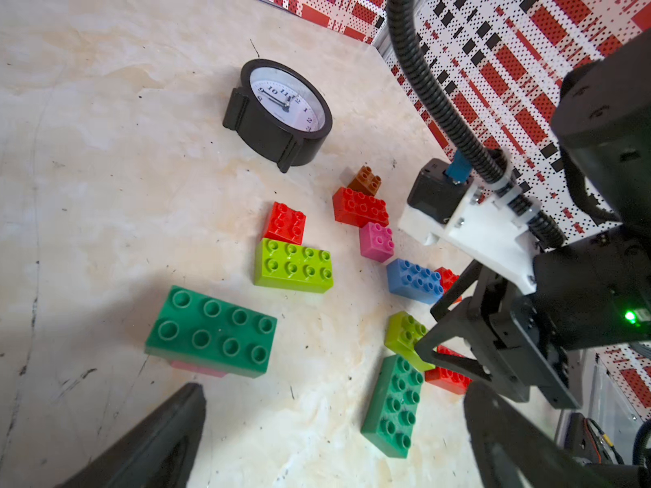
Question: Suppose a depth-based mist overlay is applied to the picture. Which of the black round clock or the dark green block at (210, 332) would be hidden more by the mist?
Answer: The black round clock

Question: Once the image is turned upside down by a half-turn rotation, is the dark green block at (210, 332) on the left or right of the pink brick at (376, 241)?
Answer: Right

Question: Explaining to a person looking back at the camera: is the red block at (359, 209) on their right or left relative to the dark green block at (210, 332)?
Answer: Left

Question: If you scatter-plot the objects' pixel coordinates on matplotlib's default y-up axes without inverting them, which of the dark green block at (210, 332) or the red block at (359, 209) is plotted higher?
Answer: The dark green block

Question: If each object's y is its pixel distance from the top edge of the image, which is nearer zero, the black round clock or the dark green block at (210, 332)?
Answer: The black round clock

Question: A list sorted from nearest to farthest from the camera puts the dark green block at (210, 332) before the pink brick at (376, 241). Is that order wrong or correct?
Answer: Correct

